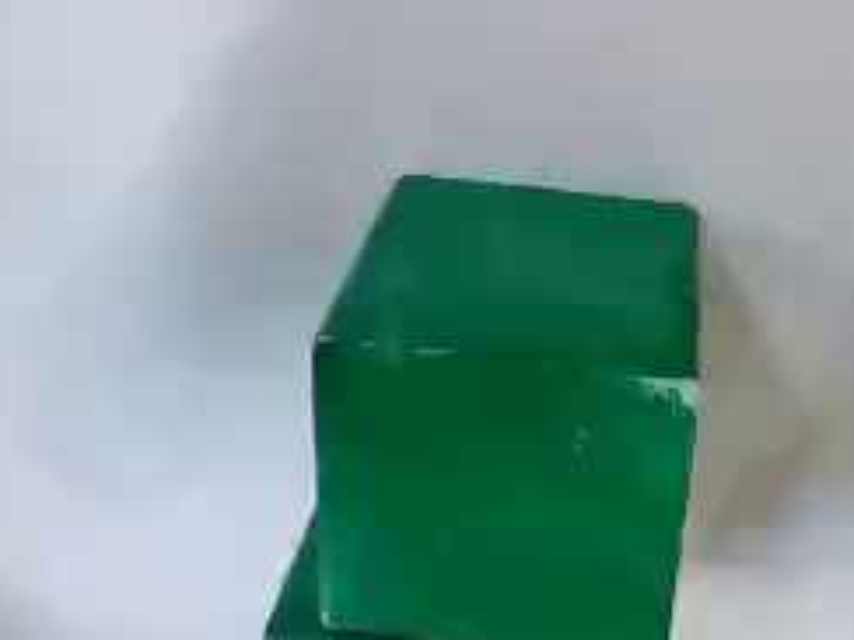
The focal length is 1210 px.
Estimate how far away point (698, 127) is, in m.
0.08
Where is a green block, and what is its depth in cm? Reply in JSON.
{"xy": [505, 347], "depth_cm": 6.8}
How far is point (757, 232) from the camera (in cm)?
8.7
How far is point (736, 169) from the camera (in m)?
0.09
